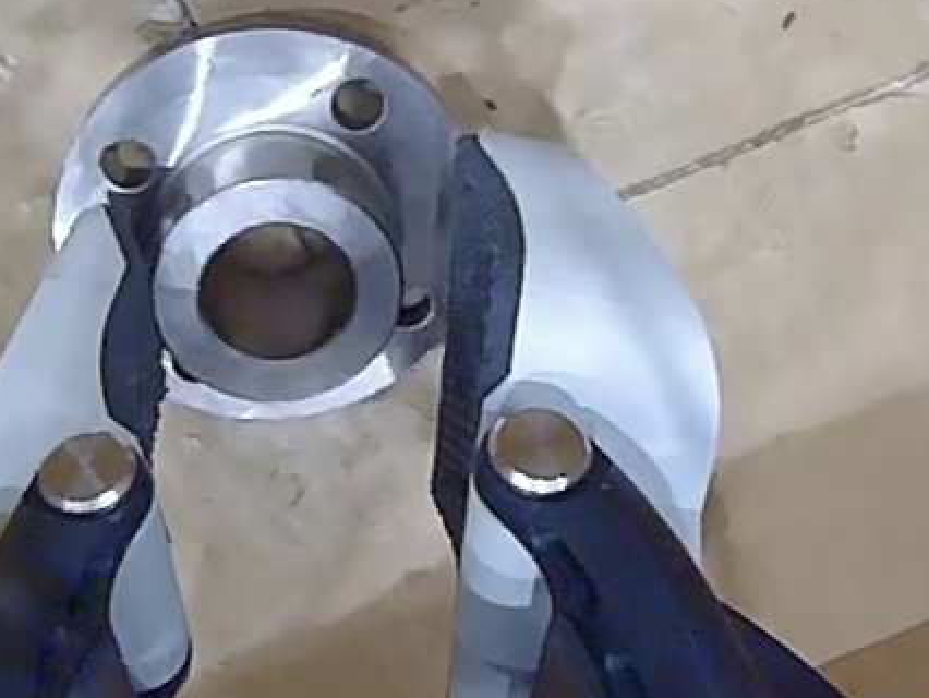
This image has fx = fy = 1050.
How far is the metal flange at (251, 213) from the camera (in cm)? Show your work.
Physical span ≈ 4.9 cm
Opposite edges: (239, 418), (264, 24)
Span in pixels = √((264 - 239)² + (418 - 24)²) = 395 px
Distance = focal length × physical span / span in pixels = 1050 × 4.9 / 395 = 13.0 cm
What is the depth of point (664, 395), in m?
0.10
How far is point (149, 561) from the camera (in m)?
0.09
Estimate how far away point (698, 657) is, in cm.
7.2
